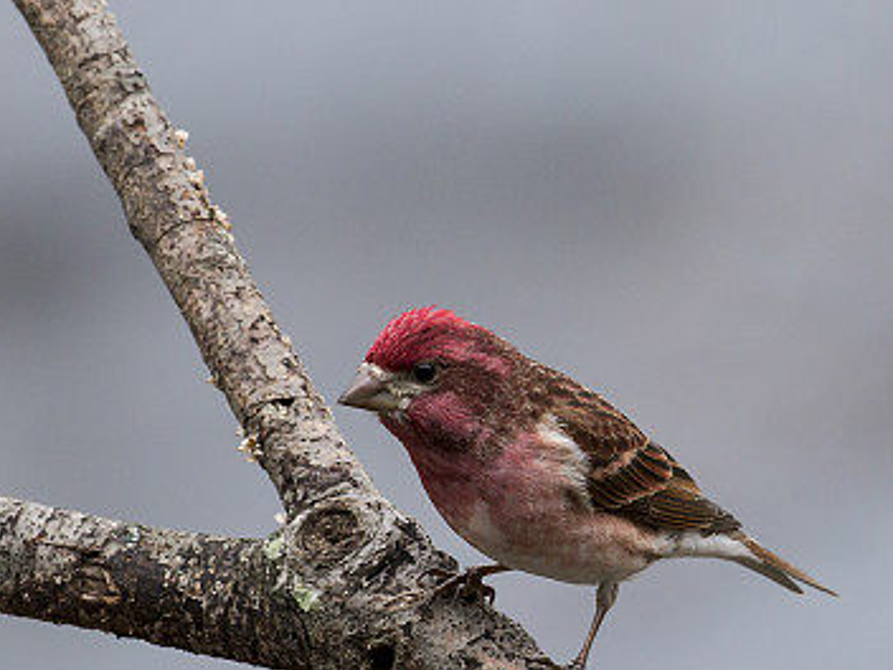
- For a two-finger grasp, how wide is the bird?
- around 6.2 cm
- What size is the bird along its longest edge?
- around 13.8 cm
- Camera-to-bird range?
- around 78.3 cm
